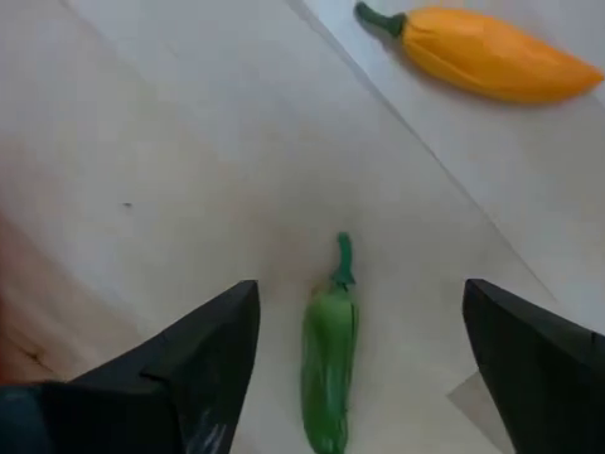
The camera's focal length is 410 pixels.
**A cursor meant for the small green chili located at x=330, y=347 was placed on the orange chili located at x=495, y=54 by mistake. Which direction, as seen in this photo, corrects it: right or left?**
left

**Which side of the small green chili located at x=330, y=347 is the inner side, facing the orange chili located at x=495, y=54, in the image, left or right?**
right

**In a coordinate system for this image where y increases upward, would the small green chili located at x=330, y=347 get a higher y value than the orange chili located at x=495, y=54?**
no

